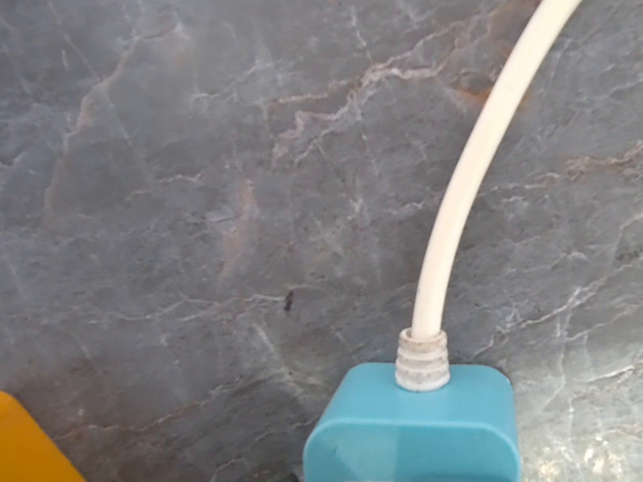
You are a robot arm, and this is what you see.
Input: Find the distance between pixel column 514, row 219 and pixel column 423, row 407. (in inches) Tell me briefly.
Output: Best guess: 2.0 inches.
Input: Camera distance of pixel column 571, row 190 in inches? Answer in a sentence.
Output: I'd estimate 4.5 inches.
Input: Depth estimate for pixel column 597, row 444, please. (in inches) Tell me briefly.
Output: 4.6 inches or so.
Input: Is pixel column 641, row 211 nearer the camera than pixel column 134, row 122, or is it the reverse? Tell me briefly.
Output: Pixel column 641, row 211, it seems.
